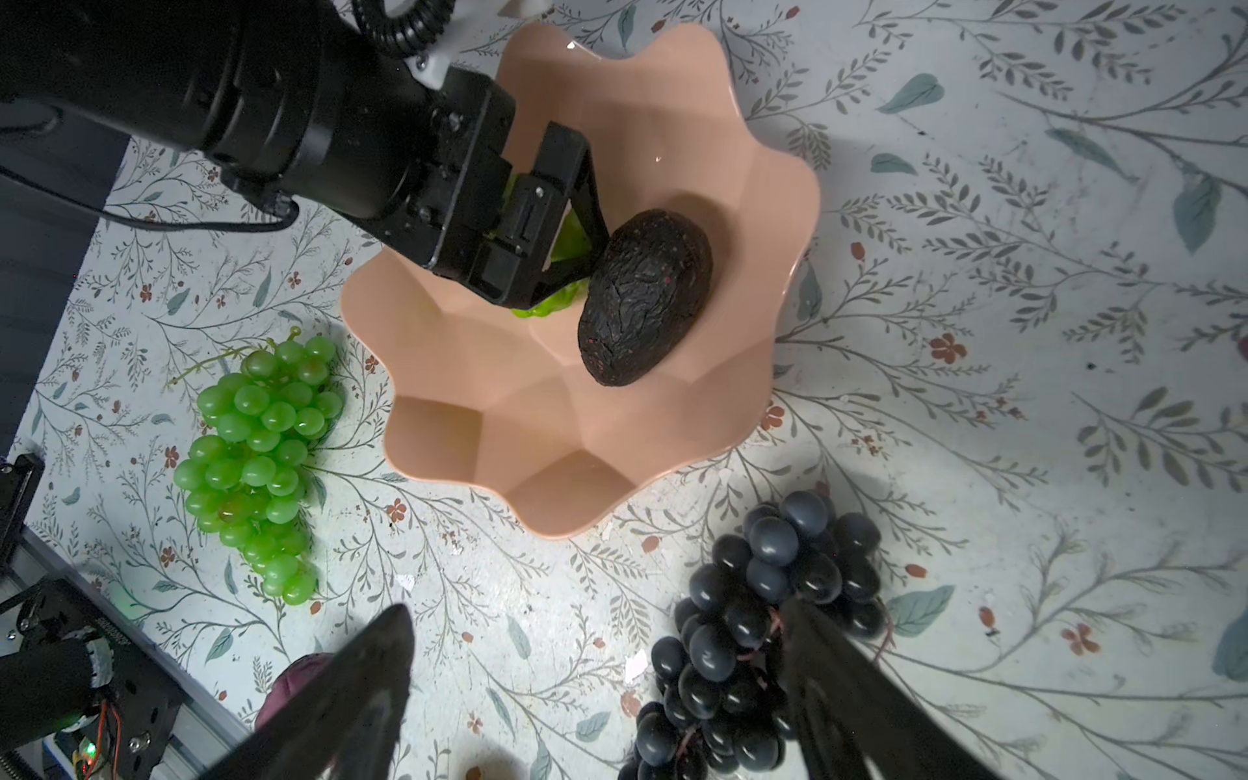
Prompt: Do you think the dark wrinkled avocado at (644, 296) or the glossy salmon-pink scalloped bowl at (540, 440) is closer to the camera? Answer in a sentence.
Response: That would be the dark wrinkled avocado.

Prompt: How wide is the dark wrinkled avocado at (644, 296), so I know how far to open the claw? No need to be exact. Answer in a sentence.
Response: It measures about 2 inches.

